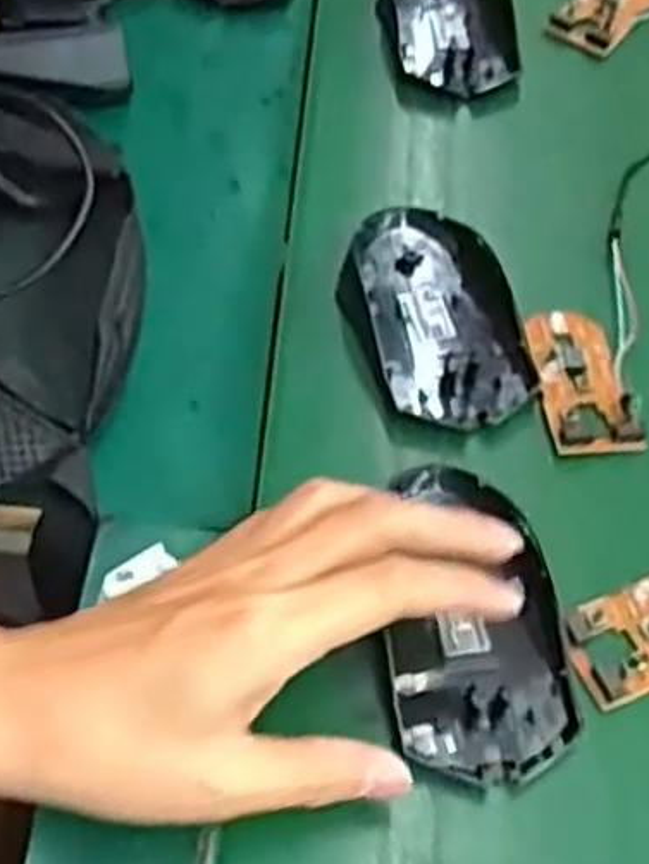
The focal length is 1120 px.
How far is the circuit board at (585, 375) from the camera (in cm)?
44.4
